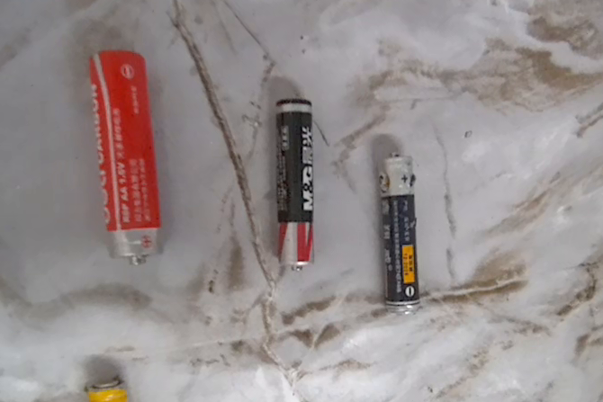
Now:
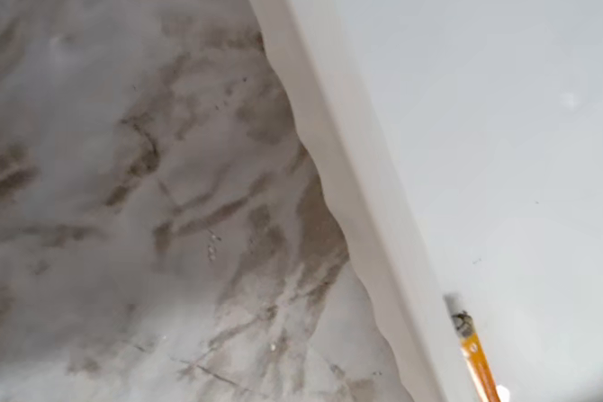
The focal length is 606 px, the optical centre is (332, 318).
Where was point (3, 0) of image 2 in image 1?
[541, 180]
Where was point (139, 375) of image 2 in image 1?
out of view
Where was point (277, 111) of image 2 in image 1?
out of view
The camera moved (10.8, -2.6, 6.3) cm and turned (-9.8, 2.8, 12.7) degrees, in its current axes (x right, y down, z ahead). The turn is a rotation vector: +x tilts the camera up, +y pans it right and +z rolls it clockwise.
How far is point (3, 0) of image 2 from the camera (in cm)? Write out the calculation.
Match in image 1: (541, 180)
Lens distortion: small, but non-square pixels can throw off triangulation
Depth ≈ 12.0 cm
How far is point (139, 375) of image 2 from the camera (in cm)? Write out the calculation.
Match in image 1: out of view, so can't triangulate
Depth ≈ 14.5 cm
